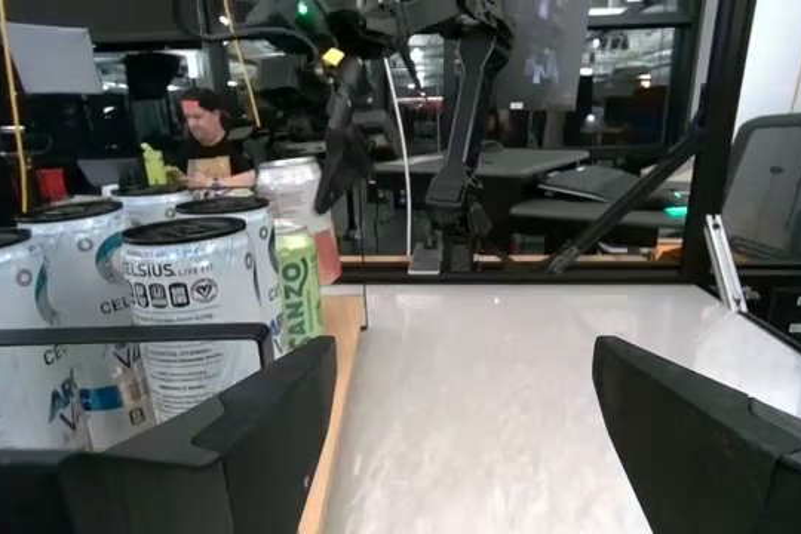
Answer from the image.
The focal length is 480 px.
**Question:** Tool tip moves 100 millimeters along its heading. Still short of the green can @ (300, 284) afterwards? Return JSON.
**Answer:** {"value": true}

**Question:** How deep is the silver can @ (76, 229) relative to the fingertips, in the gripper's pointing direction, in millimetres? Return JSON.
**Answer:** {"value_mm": 165}

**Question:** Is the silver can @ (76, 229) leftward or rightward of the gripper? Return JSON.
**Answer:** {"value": "left"}

